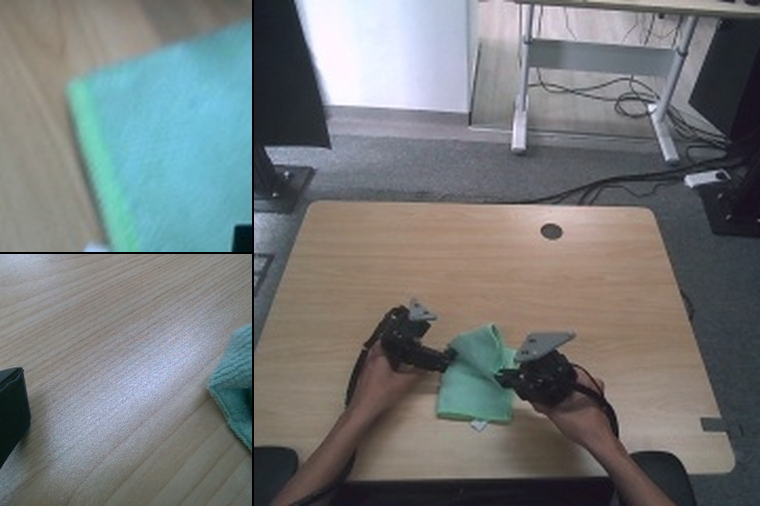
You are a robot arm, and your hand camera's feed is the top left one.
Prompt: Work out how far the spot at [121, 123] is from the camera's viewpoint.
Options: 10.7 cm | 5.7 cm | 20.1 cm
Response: 20.1 cm

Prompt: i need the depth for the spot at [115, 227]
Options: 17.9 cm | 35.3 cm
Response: 17.9 cm

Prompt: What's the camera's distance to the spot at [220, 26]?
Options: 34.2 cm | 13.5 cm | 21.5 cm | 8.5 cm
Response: 21.5 cm

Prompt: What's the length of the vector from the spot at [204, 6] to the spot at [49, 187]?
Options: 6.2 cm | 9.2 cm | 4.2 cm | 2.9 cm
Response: 9.2 cm

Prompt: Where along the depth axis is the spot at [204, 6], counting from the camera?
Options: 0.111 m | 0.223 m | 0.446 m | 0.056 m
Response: 0.223 m

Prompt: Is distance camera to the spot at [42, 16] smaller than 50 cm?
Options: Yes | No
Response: Yes

